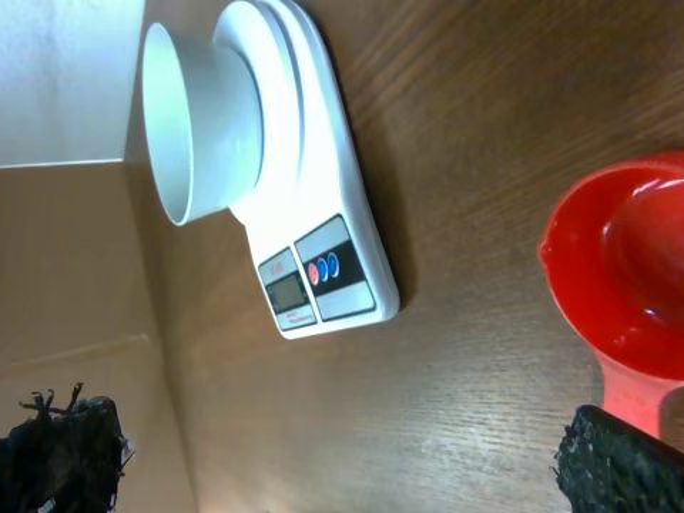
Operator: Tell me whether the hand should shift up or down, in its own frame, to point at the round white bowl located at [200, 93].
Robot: Up
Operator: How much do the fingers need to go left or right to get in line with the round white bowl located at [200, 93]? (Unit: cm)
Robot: 8.0 cm to the left
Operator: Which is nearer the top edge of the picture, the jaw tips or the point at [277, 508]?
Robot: The jaw tips
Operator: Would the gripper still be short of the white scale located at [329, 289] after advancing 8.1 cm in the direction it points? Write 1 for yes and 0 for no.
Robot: 1
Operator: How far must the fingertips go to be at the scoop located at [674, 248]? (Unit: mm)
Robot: 106 mm
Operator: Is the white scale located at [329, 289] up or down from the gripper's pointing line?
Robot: Down
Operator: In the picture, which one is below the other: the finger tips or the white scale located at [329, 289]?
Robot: The finger tips
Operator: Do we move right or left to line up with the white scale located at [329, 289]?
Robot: Left
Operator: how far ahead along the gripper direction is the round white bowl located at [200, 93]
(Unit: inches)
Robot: 7.3 in
